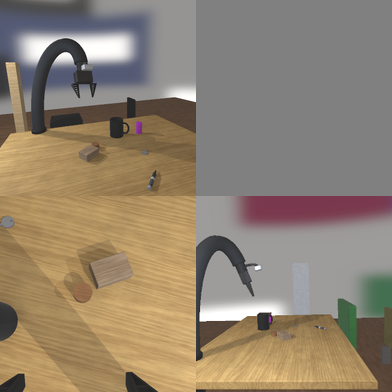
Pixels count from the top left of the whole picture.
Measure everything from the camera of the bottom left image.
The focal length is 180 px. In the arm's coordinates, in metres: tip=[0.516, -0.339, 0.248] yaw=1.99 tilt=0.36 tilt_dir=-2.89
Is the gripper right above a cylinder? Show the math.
Cylinder: pixel (82, 292)
Where the gripper would land: (76, 347)
Gap right in the image ≈ 0.012 m
Gap up in the image ≈ 0.106 m
Image right, in the arm's axes = (cos(yaw), sin(yaw)) = (cos(1.99), sin(1.99)) = (-0.407, 0.913)
Image up, in the arm's axes = (-sin(yaw), cos(yaw)) = (-0.913, -0.407)
Move = gap right × image right + gap up × image up = 0.012 × (-0.407, 0.913) + 0.106 × (-0.913, -0.407) = (-0.102, -0.032) m
Target = tip + move = (0.516, -0.339) + (-0.102, -0.032) = (0.414, -0.371) m
Distance to move = √((-0.102)² + (-0.032)²) = 0.107 m
Lined up (within 0.02 m)? 0.107 ≥ 0.02, so no
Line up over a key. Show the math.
Key: pixel (6, 222)
Where the gripper would land: (76, 347)
Gap right in the image ≈ -0.154 m
Gap up in the image ≈ 0.267 m
Image right, in the arm's axes = (cos(yaw), sin(yaw)) = (cos(1.99), sin(1.99)) = (-0.407, 0.913)
Image up, in the arm's axes = (-sin(yaw), cos(yaw)) = (-0.913, -0.407)
Move = gap right × image right + gap up × image up = -0.154 × (-0.407, 0.913) + 0.267 × (-0.913, -0.407) = (-0.181, -0.249) m
Target = tip + move = (0.516, -0.339) + (-0.181, -0.249) = (0.335, -0.588) m
Distance to move = √((-0.181)² + (-0.249)²) = 0.308 m
Lined up before the move (within 0.02 m)? 0.308 ≥ 0.02, so no
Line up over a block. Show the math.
Block: pixel (110, 270)
Where the gripper would land: (76, 347)
Gap right in the image ≈ 0.067 m
Gap up in the image ≈ 0.148 m
Image right, in the arm's axes = (cos(yaw), sin(yaw)) = (cos(1.99), sin(1.99)) = (-0.407, 0.913)
Image up, in the arm's axes = (-sin(yaw), cos(yaw)) = (-0.913, -0.407)
Move = gap right × image right + gap up × image up = 0.067 × (-0.407, 0.913) + 0.148 × (-0.913, -0.407) = (-0.162, 0.001) m
Target = tip + move = (0.516, -0.339) + (-0.162, 0.001) = (0.354, -0.338) m
Distance to move = √((-0.162)² + 0.001²) = 0.162 m
Lined up before the move (within 0.02 m)? 0.162 ≥ 0.02, so no
